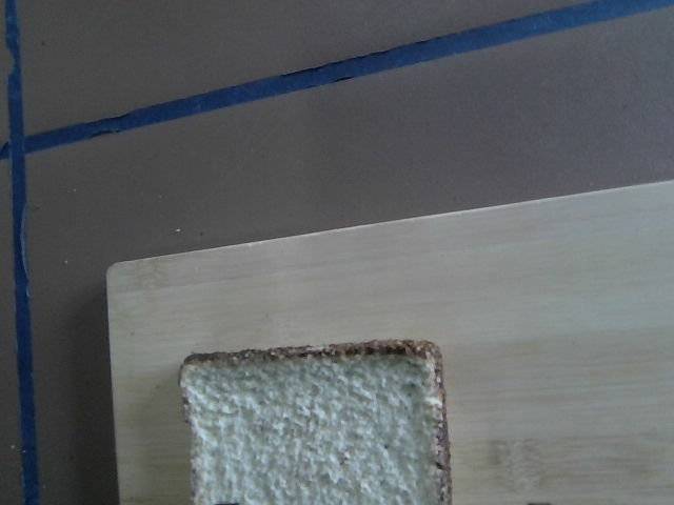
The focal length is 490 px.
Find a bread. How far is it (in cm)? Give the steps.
Position in the image: (326, 425)
Edge pixels: (190, 422), (445, 422)
Apparent size = 445 - 190 = 255 px
Real size: about 10.6 cm
Distance from the camera = focal length * real size / apparent size = 490 * 10.6 / 255 = 20.4 cm
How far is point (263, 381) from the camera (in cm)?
20.2
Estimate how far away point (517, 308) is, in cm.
19.7
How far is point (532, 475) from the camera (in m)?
0.189
